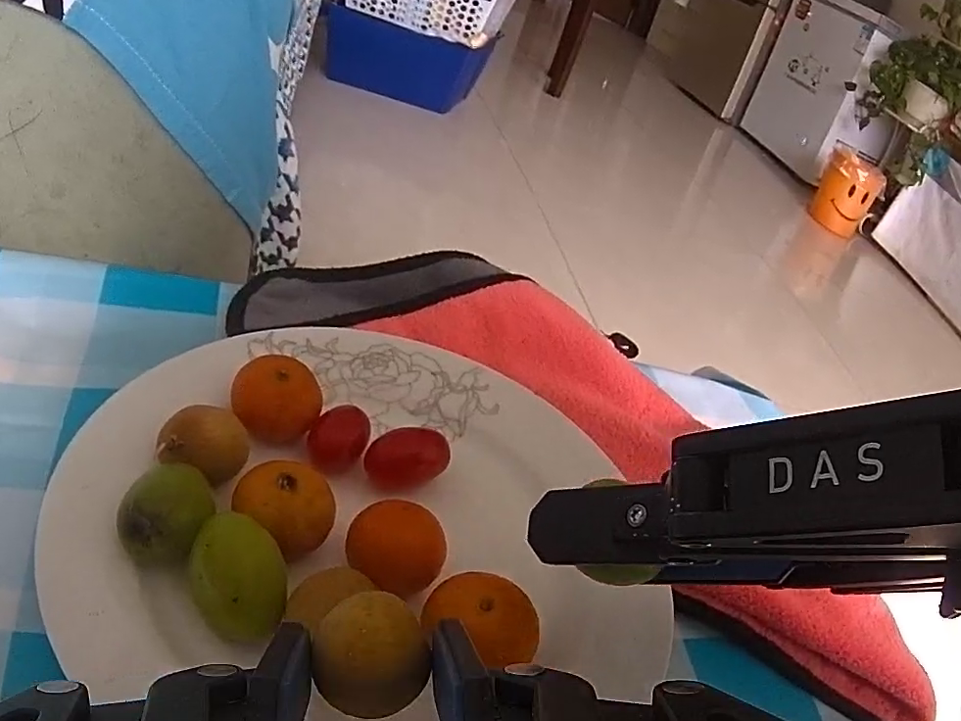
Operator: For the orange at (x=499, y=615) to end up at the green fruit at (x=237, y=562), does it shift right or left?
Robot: Left
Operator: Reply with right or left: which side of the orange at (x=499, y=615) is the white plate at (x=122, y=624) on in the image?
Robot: Left
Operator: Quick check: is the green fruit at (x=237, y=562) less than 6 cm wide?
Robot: Yes
